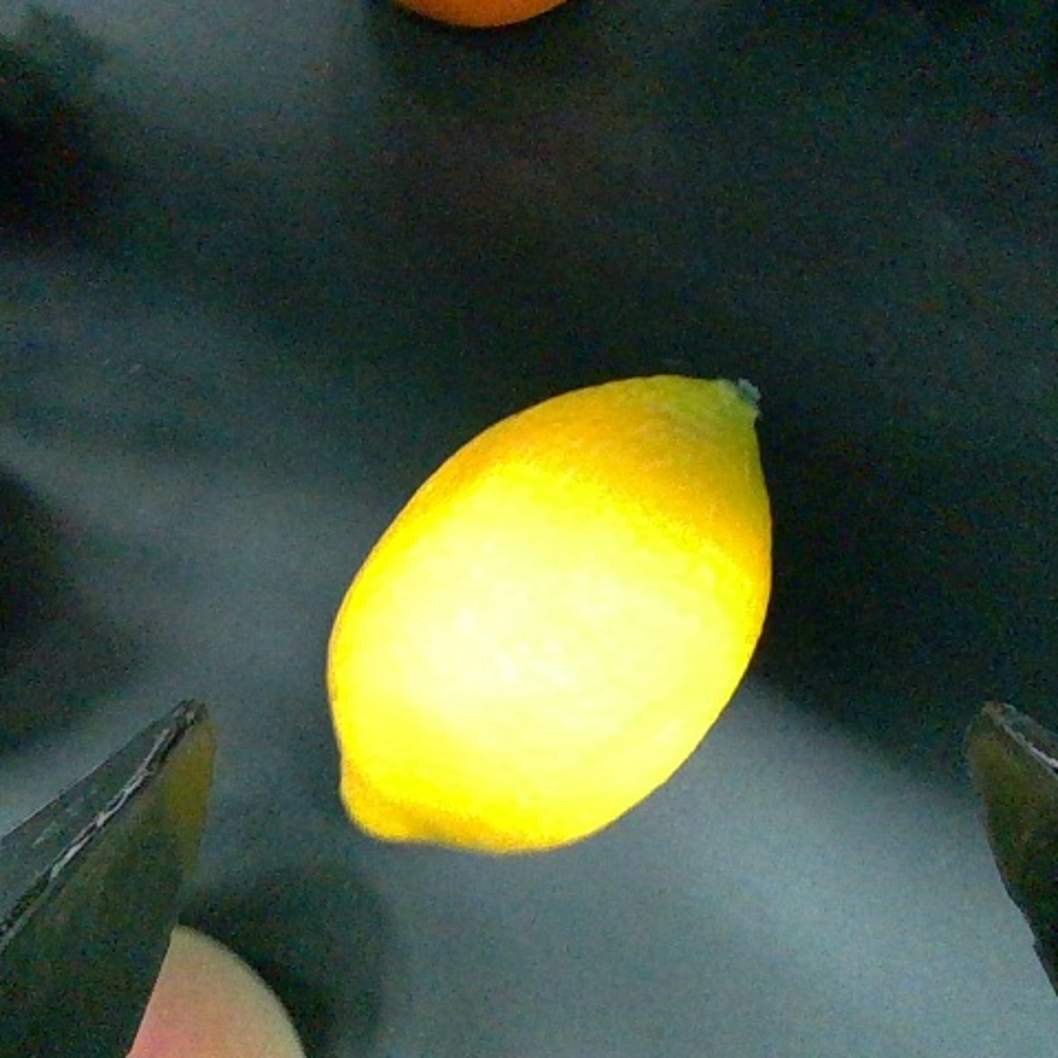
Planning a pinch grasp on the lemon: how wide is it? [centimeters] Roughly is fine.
7 cm
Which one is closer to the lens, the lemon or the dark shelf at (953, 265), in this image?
the lemon
